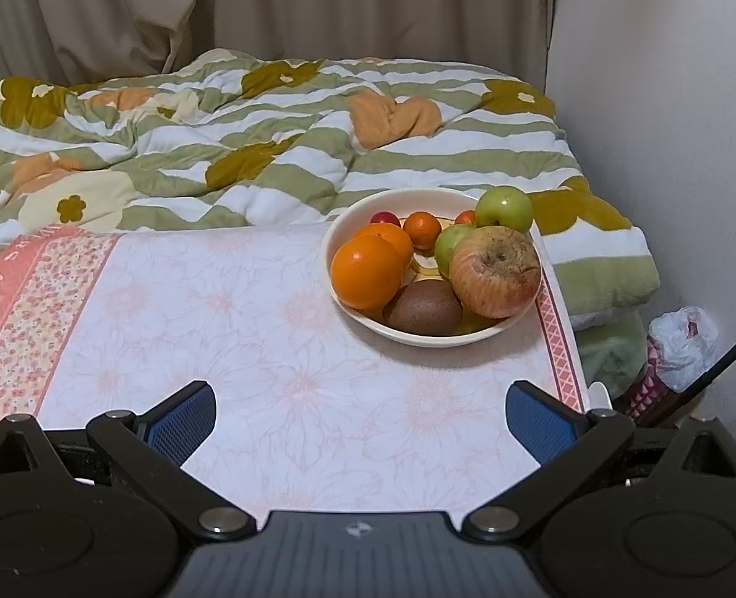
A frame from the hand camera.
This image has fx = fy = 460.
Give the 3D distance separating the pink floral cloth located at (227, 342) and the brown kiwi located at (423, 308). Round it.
Estimated: 17 cm.
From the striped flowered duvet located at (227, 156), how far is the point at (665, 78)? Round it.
They're about 91 cm apart.
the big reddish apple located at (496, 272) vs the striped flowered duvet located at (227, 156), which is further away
The farther one is the striped flowered duvet.
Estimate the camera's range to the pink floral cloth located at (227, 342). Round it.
It's roughly 39 cm from the lens.
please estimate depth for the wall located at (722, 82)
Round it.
That's 53 cm.
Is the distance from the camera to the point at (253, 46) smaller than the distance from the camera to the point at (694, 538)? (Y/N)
N
